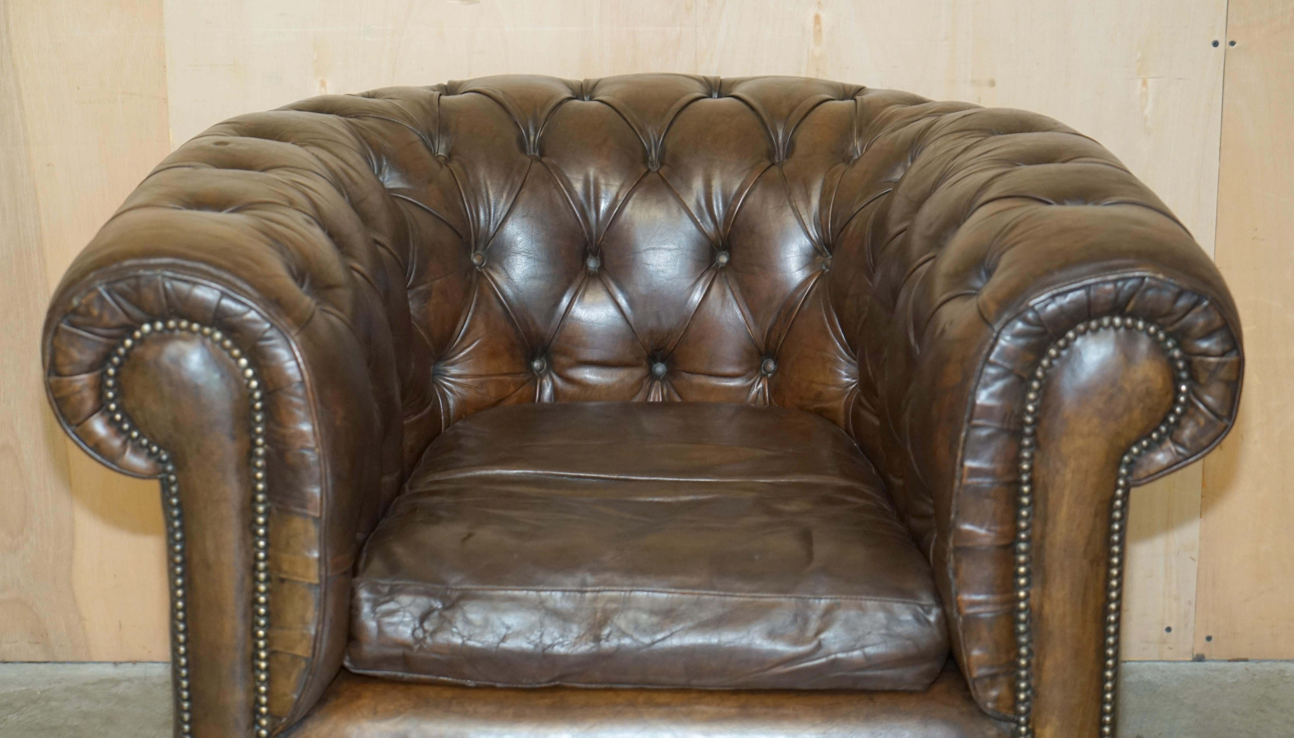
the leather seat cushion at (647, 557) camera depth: 1474 millimetres
